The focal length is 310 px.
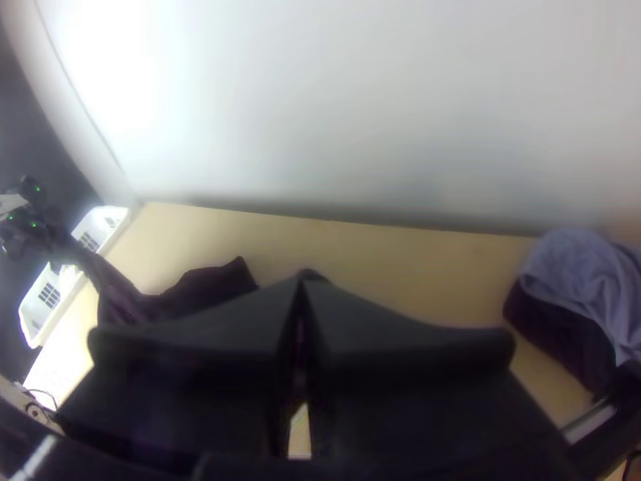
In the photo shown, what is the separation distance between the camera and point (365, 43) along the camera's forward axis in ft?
1.34

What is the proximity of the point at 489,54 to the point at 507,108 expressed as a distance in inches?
3.80

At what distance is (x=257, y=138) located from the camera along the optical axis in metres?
0.66

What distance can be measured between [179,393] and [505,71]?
52.5 cm

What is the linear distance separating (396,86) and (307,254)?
0.34m

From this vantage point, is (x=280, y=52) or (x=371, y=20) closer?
(x=371, y=20)

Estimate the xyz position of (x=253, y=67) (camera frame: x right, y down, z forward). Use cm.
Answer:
(-12.9, -33.4, 51.4)

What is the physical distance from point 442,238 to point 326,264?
213 millimetres

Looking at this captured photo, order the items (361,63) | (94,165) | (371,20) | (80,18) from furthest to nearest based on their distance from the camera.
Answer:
(94,165)
(80,18)
(361,63)
(371,20)

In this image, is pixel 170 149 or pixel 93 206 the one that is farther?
pixel 93 206

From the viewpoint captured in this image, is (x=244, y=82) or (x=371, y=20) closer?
(x=371, y=20)

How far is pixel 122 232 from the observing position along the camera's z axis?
776 millimetres

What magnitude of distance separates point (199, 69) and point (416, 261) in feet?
1.95

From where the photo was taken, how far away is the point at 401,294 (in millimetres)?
467

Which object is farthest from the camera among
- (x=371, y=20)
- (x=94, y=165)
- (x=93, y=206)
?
(x=93, y=206)

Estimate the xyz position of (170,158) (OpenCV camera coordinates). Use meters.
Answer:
(-0.473, -0.248, 0.857)

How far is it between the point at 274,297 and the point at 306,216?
73.4 cm

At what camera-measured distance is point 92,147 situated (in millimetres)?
1054

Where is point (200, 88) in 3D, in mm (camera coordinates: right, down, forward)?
(-274, -344, 600)

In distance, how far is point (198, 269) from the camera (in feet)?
1.92

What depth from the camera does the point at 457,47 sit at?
36.1cm

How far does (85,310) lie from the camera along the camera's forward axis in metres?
0.59

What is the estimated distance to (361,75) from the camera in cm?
46.0
